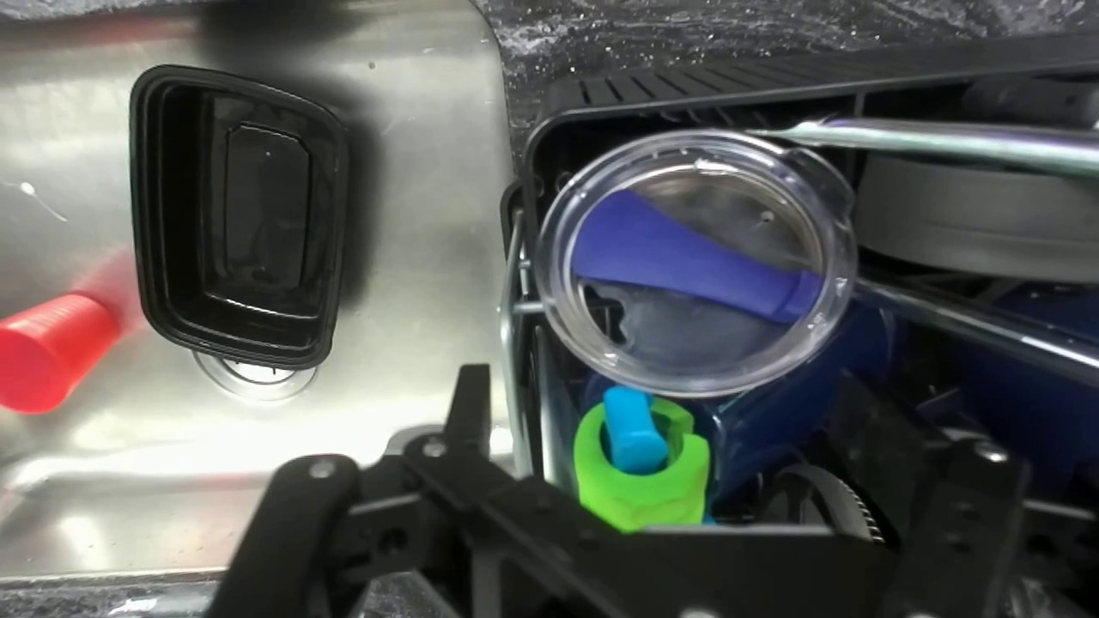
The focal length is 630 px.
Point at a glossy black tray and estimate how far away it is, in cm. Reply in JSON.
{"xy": [267, 215], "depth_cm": 51.6}
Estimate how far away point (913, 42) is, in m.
0.307
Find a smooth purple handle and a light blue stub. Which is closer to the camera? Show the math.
Smooth purple handle: at (688, 262), depth ~ 18.3 cm
Light blue stub: at (634, 435), depth ~ 16.1 cm
Comparison: 16.1 < 18.3
Answer: light blue stub
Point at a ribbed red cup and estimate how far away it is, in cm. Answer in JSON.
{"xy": [51, 353], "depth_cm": 48.7}
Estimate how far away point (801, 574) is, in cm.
8.7
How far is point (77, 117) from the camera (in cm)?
47.5
